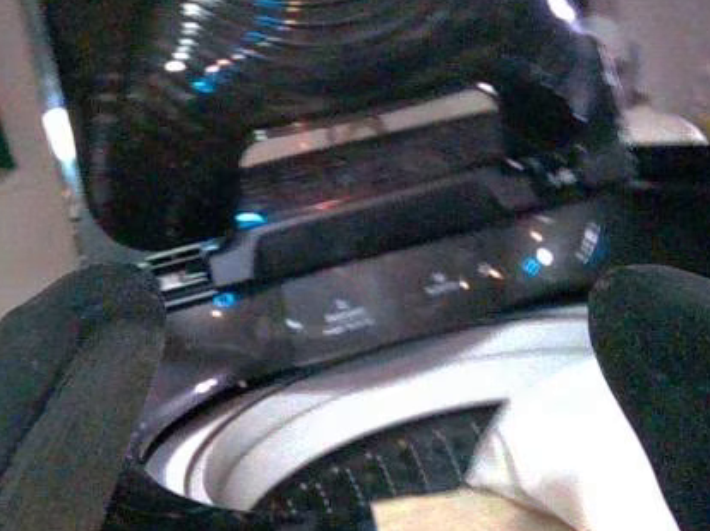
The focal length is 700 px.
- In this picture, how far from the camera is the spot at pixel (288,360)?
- 61.3 cm
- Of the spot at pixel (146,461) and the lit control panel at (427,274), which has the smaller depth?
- The spot at pixel (146,461)
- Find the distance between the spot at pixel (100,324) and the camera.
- 7.9 cm
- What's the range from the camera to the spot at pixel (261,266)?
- 59.0 cm
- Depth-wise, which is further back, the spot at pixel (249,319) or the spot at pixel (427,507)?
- The spot at pixel (249,319)
